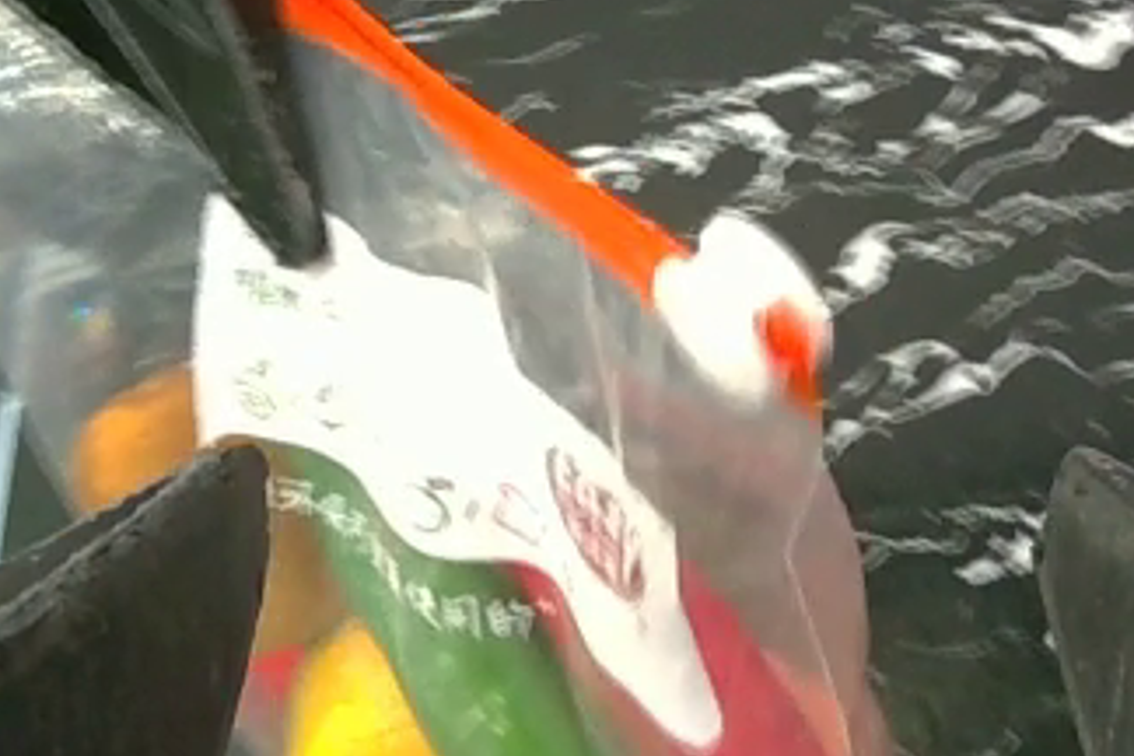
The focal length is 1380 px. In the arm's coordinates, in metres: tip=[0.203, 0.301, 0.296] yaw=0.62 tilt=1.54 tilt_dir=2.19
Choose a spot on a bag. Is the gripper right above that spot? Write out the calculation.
Bag: pixel (572, 596)
Spot straight below the gripper: (715, 675)
Error right in the picture ≈ -0.021 m
Error up in the picture ≈ 0.014 m
Picture right, in the arm's axes = (cos(yaw), sin(yaw)) = (cos(0.62), sin(0.62)) = (0.814, 0.581)
Picture up, in the arm's axes = (-sin(yaw), cos(yaw)) = (-0.581, 0.814)
Move = error right * picture right + error up * picture up = -0.021 * (0.814, 0.581) + 0.014 * (-0.581, 0.814) = (-0.025, -0.001) m
New position = tip + move = (0.203, 0.301) + (-0.025, -0.001) = (0.178, 0.300) m
Length of the move = sqrt((-0.025)^2 + (-0.001)^2) = 0.025 m
Lined up (within 0.02 m)? 0.025 >= 0.02, so no
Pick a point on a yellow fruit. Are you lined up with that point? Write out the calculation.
Yellow fruit: pixel (344, 754)
Spot straight below the gripper: (715, 675)
Error right in the picture ≈ -0.089 m
Error up in the picture ≈ 0.025 m (as if seen from straight overhead; perspective puts the point's pixel below the landing spot)
Picture right, in the arm's axes = (cos(yaw), sin(yaw)) = (cos(0.62), sin(0.62)) = (0.814, 0.581)
Picture up, in the arm's axes = (-sin(yaw), cos(yaw)) = (-0.581, 0.814)
Move = error right * picture right + error up * picture up = -0.089 * (0.814, 0.581) + 0.025 * (-0.581, 0.814) = (-0.087, -0.031) m
New position = tip + move = (0.203, 0.301) + (-0.087, -0.031) = (0.116, 0.270) m
Length of the move = sqrt((-0.087)^2 + (-0.031)^2) = 0.092 m
Lined up (within 0.02 m)? 0.092 >= 0.02, so no
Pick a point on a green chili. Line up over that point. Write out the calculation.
Green chili: pixel (484, 754)
Spot straight below the gripper: (715, 675)
Error right in the picture ≈ -0.048 m
Error up in the picture ≈ 0.010 m (as if seen from straight overhead; perspective puts the point's pixel below the landing spot)
Picture right, in the arm's axes = (cos(yaw), sin(yaw)) = (cos(0.62), sin(0.62)) = (0.814, 0.581)
Picture up, in the arm's axes = (-sin(yaw), cos(yaw)) = (-0.581, 0.814)
Move = error right * picture right + error up * picture up = -0.048 * (0.814, 0.581) + 0.010 * (-0.581, 0.814) = (-0.045, -0.020) m
New position = tip + move = (0.203, 0.301) + (-0.045, -0.020) = (0.158, 0.281) m
Length of the move = sqrt((-0.045)^2 + (-0.020)^2) = 0.049 m
Lined up before moving (within 0.02 m)? 0.049 >= 0.02, so no
